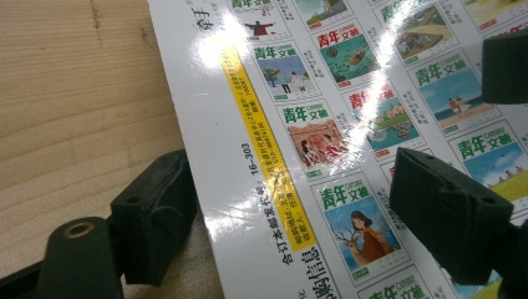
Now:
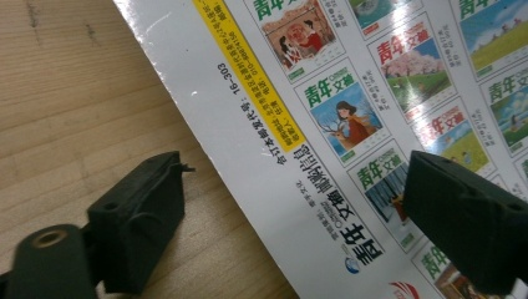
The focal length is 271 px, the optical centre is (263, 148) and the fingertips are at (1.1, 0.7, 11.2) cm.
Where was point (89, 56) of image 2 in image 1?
[141, 56]
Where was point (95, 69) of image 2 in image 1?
[145, 68]
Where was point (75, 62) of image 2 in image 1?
[129, 61]
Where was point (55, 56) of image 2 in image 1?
[112, 55]
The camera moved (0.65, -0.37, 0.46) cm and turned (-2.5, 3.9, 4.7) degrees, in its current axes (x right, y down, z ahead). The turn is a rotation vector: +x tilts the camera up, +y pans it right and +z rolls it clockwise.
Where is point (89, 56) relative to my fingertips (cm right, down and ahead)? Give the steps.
In image 1: (141, 56)
Lens distortion: small
Without the rotation = (141, 56) rotated by (2.5, -3.9, -4.7) degrees = (108, 51)
Disparity in x = 108 - 89 = 19 px
Pixels from centre = 108 - 263 = -155 px
Depth = (focal length * move right - pixels from centre * move ahead) / disparity = (271 * 0.65 - (-155) * 0.46) / 19 = (176.15 - (-71.3)) / 19 = 247.45 / 19 = 13.0 cm
Right of the camera ~ -8.5 cm
Down from the camera ~ -4.5 cm
Offset = (right, down, depth) - fingertips = (-8.5, -4.5, 13.0) - (1.1, 0.7, 11.2) = (-9.6, -5.2, 1.8) cm
Would closing now pinch that exact spot? no
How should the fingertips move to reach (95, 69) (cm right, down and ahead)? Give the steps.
In image 1: (145, 68)
Lens distortion: small
Without the rotation = (145, 68) rotated by (2.5, -3.9, -4.7) degrees = (114, 63)
Disparity in x = 114 - 95 = 19 px
Pixels from centre = 114 - 263 = -149 px
Depth = (focal length * move right - pixels from centre * move ahead) / disparity = (271 * 0.65 - (-149) * 0.46) / 19 = (176.15 - (-68.54)) / 19 = 244.69 / 19 = 12.9 cm
Right of the camera = (x - centre x) * depth / focal length = (95 - 263) * 12.9 / 271 = -8.0 cm
Down from the camera = (y - centre y) * depth / focal length = (69 - 148) * 12.9 / 271 = -3.8 cm
Offset = (right, down, depth) - fingertips = (-8.0, -3.8, 12.9) - (1.1, 0.7, 11.2) = (-9.1, -4.5, 1.7) cm
Would closing now pinch that exact spot? no
